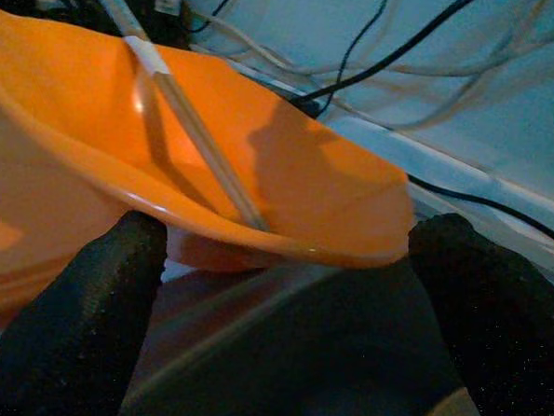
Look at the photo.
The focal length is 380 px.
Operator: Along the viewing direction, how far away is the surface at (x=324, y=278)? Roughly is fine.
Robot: 22 cm
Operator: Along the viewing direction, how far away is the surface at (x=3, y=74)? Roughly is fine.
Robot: 10 cm
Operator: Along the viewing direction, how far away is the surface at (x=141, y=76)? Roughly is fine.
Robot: 19 cm
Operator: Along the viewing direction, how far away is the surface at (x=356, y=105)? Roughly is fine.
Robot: 44 cm
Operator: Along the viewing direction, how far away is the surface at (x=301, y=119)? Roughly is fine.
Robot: 23 cm
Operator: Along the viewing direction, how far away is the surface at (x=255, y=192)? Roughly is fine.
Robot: 21 cm
